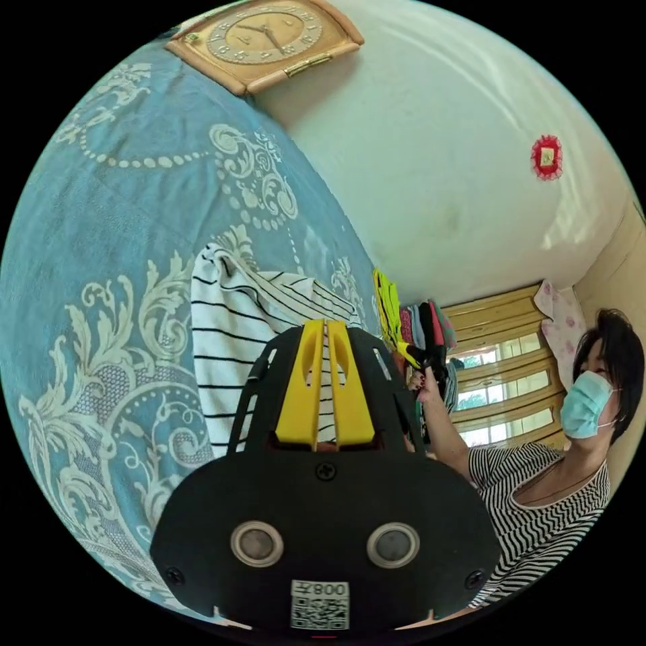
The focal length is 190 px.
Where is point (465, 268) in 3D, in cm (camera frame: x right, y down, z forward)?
(162.3, -67.1, 173.9)

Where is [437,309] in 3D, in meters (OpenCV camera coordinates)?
(1.362, -0.214, 2.038)

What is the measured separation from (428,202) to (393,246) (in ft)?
1.635

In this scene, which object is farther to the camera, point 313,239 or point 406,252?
point 406,252

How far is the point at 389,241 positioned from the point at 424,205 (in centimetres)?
43.0

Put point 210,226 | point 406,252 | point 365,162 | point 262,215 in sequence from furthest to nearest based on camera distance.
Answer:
point 406,252
point 365,162
point 262,215
point 210,226

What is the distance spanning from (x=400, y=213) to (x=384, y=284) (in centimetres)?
58.3

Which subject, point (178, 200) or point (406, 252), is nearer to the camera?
point (178, 200)

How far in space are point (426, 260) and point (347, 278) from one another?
1.266 meters

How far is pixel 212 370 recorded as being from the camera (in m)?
0.225

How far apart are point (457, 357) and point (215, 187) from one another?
10.578 ft

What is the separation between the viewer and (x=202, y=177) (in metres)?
0.249

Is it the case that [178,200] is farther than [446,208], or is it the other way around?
[446,208]

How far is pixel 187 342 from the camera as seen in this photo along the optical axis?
0.215 m

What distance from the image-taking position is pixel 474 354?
2308 mm

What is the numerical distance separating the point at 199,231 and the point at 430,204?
1.418 m

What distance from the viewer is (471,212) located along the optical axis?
40.58 inches

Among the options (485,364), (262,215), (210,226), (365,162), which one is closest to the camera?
(210,226)

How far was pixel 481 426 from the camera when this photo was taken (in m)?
1.955

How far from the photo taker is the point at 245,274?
0.987 feet

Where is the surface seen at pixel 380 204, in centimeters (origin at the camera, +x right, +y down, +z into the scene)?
(37.8, -81.9, 107.7)

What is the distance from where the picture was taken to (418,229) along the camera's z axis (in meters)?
1.278

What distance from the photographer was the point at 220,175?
28.9cm
